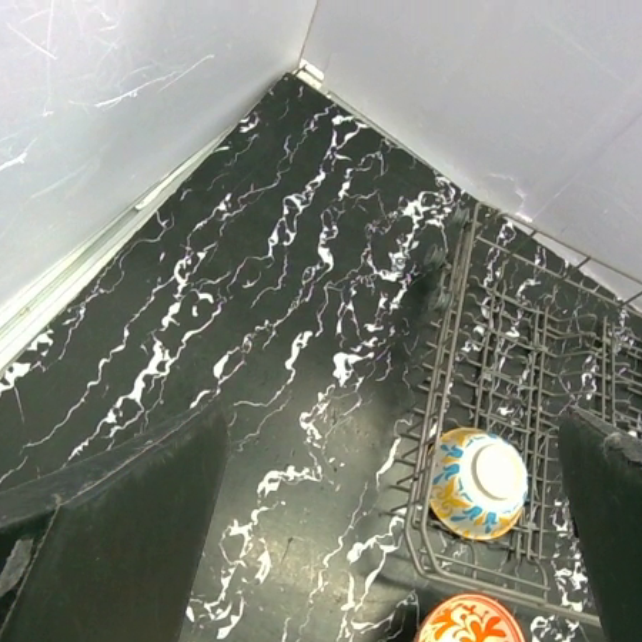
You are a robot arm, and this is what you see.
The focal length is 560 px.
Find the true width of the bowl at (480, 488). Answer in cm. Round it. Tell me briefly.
Around 10 centimeters across.

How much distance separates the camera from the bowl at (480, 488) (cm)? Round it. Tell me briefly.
I'd estimate 55 centimeters.

